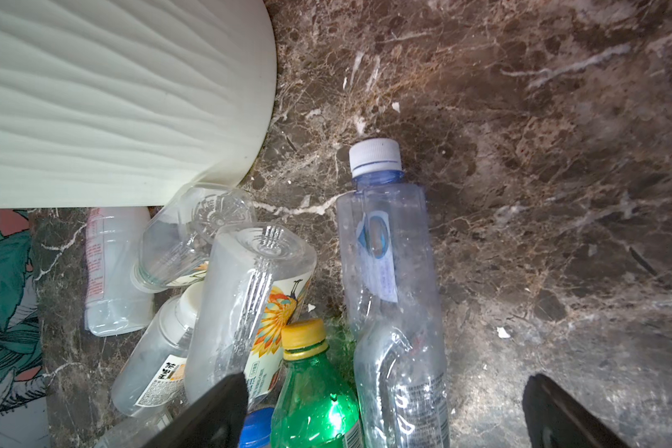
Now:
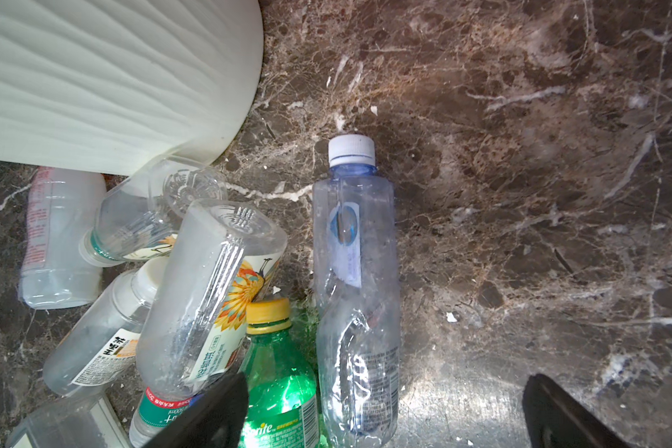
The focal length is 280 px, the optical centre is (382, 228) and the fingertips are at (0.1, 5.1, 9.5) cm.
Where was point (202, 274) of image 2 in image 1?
[234, 302]
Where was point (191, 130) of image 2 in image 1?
[213, 155]
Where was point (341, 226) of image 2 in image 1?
[370, 237]
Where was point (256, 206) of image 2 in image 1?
[284, 223]
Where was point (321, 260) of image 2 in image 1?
[353, 276]
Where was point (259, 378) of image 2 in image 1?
[299, 403]
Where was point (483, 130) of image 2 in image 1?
[526, 112]
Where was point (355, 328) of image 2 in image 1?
[395, 348]
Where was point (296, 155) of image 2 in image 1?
[318, 166]
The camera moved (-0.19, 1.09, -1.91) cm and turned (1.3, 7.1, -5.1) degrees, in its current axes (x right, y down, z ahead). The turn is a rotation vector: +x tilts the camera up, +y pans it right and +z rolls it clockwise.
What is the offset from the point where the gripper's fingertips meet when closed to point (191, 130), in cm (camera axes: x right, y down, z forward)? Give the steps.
In image 1: (213, 155)
Lens distortion: small
Corrected for the turn = (213, 155) rotated by (-1.3, -7.1, 5.1) degrees = (171, 138)
Shift in x = 171 − 191 = -20 px
Pixels from centre = 171 − 382 = -211 px
Depth = (focal length × move right − pixels from centre × move ahead) / shift = (280 × (-0.19) − (-211) × (-1.91)) / (-20) = (-53.2 − 403.01) / (-20) = -456.21 / (-20) = 22.8 cm
Right of the camera ≈ -15.7 cm
Down from the camera ≈ -7.5 cm
From the fingertips = (right, down, depth) − fingertips = (-15.7, -7.5, 22.8) − (0.1, 5.1, 9.5) = (-15.8, -12.6, 13.3) cm
Is that point where the fingertips would close? no
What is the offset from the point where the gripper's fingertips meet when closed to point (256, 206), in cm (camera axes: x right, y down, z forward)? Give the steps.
In image 1: (284, 223)
Lens distortion: small, but non-square pixels can throw off triangulation
Estimated depth ≈ 25.6 cm
Right of the camera = (x − centre x) × depth / focal length = (256 − 382) × 25.6 / 280 = -11.5 cm
Down from the camera = (y − centre y) × depth / focal length = (206 − 228) × 25.6 / 280 = -2.0 cm
From the fingertips = (right, down, depth) − fingertips = (-11.5, -2.0, 25.6) − (0.1, 5.1, 9.5) = (-11.6, -7.1, 16.1) cm
Is that point where the fingertips would close? no
